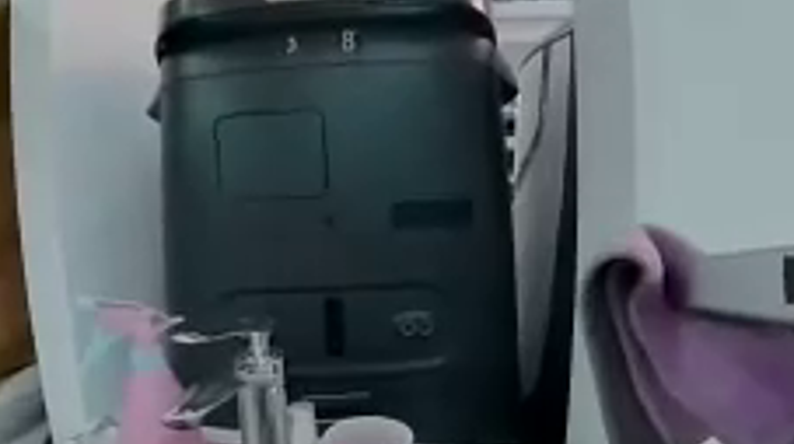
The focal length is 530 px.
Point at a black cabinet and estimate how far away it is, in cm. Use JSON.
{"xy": [330, 197], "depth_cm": 72.0}
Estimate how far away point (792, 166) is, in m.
0.365
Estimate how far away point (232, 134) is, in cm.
72.4
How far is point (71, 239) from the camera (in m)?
0.807
